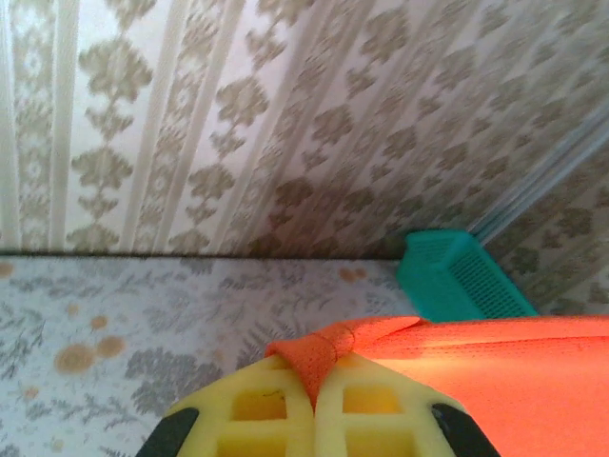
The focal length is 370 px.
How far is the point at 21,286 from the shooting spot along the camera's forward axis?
0.478 m

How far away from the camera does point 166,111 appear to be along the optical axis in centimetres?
43.4

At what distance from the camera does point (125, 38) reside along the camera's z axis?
0.361m

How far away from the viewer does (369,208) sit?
72.6 cm

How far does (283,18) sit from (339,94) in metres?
0.131

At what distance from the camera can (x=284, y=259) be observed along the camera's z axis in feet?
2.402

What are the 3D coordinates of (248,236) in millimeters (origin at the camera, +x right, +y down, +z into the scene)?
(-105, 13, 662)

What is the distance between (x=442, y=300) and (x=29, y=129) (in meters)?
0.820

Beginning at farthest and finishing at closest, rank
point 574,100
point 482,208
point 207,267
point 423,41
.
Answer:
point 482,208
point 574,100
point 207,267
point 423,41

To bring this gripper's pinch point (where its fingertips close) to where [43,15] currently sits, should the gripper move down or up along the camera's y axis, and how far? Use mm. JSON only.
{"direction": "up", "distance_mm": 224}

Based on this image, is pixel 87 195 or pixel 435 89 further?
pixel 435 89

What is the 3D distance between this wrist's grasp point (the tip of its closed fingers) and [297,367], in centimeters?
1.8

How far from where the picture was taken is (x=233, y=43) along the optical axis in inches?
15.75

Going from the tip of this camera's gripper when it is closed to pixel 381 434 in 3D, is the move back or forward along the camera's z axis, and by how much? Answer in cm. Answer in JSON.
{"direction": "back", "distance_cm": 3.5}

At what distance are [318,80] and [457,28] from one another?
19.7cm

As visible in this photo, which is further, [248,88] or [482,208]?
[482,208]

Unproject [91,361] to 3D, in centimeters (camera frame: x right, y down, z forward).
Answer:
(-26.9, 16.4, 45.7)

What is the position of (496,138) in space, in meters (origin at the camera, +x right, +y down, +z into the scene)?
(0.353, -0.170, 0.690)

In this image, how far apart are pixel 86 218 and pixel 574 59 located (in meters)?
0.790

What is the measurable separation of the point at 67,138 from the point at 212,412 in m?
0.459

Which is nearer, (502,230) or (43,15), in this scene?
(43,15)

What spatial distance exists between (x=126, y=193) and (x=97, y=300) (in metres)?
0.154

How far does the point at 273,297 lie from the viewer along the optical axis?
0.655 m

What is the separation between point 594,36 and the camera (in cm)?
57.3

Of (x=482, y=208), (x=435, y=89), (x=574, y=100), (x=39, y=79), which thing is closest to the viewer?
(x=39, y=79)

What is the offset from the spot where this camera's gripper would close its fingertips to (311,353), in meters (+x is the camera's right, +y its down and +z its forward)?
(-0.001, -0.006, -0.009)

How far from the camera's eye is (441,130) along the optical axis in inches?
24.55
